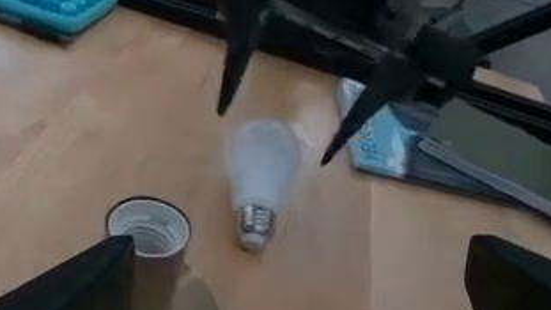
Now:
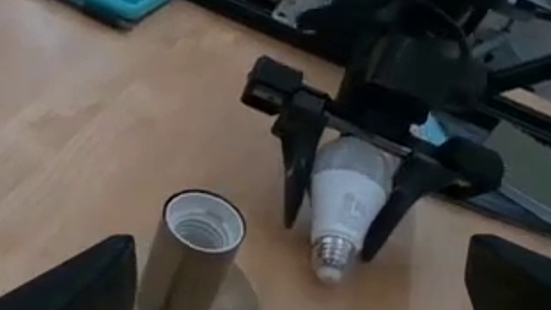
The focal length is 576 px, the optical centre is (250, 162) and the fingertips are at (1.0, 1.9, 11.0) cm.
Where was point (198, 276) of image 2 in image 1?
[151, 282]
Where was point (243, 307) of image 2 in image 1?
out of view
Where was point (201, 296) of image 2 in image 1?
[156, 302]
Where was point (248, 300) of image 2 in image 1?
[207, 303]
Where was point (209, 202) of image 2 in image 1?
[154, 208]
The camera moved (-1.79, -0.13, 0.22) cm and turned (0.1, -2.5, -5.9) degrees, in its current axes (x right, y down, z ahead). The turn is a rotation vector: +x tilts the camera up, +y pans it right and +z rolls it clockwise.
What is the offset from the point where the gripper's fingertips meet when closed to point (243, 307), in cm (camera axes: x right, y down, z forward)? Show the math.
Match in image 1: out of view, so can't triangulate
Depth ≈ 32.4 cm
Right of the camera = (x − centre x) × depth / focal length = (243 − 250) × 32.4 / 576 = -0.4 cm
Down from the camera = (y − centre y) × depth / focal length = (307 − 162) × 32.4 / 576 = 8.2 cm
From the fingertips = (right, down, depth) − fingertips = (-0.4, 8.2, 32.4) − (1.0, 1.9, 11.0) = (-1.4, 6.3, 21.4) cm
Between the fingers? no
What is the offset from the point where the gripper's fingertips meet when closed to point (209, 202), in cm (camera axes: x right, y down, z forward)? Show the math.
Match in image 1: (154, 208)
Lens distortion: small
Corrected for the turn = (154, 208) rotated by (-0.1, 2.5, 5.9) degrees = (175, 200)
Parallax in x = 175 − 209 = -34 px
Pixels from centre = 175 − 250 = -75 px
Depth = (focal length × move right − pixels from centre × move ahead) / parallax = (576 × (-1.79) − (-75) × 0.22) / (-34) = (-1031.04 − (-16.5)) / (-34) = -1014.54 / (-34) = 29.8 cm
Right of the camera = (x − centre x) × depth / focal length = (209 − 250) × 29.8 / 576 = -2.1 cm
Down from the camera = (y − centre y) × depth / focal length = (202 − 162) × 29.8 / 576 = 2.1 cm
From the fingertips = (right, down, depth) − fingertips = (-2.1, 2.1, 29.8) − (1.0, 1.9, 11.0) = (-3.1, 0.2, 18.8) cm
Between the fingers? no
